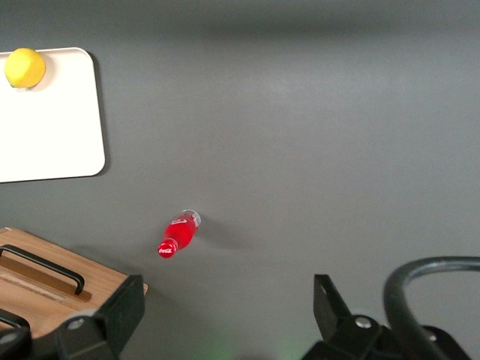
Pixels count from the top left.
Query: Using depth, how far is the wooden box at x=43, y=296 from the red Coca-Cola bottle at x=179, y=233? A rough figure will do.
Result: 0.24 metres
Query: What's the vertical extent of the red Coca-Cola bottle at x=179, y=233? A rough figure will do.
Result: 0.17 metres
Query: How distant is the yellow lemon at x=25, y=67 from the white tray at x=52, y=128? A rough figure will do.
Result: 0.12 metres
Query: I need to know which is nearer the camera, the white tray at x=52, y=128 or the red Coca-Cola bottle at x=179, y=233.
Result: The red Coca-Cola bottle
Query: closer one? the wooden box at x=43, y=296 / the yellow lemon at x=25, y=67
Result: The wooden box
